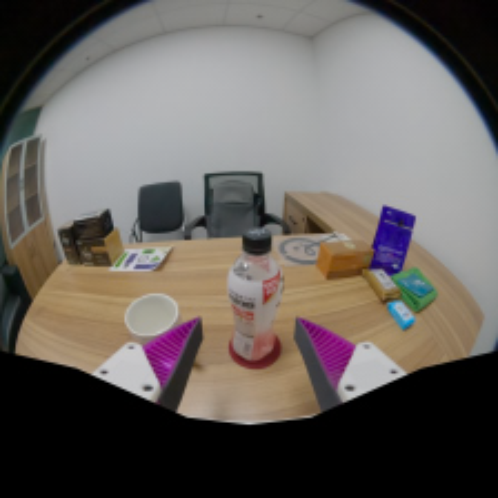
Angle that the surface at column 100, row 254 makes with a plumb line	1 degree
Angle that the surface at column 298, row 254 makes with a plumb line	89 degrees
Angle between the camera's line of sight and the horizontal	28 degrees
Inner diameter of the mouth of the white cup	8.2 centimeters
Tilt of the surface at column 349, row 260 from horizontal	87 degrees
